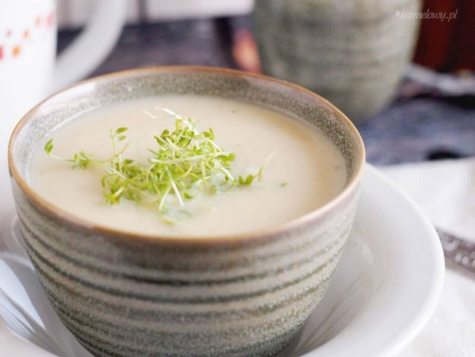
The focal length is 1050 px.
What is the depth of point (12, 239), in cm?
42.4
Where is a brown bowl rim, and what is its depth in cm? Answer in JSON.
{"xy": [165, 238], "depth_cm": 32.5}
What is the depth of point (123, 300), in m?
0.342
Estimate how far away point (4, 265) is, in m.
0.409
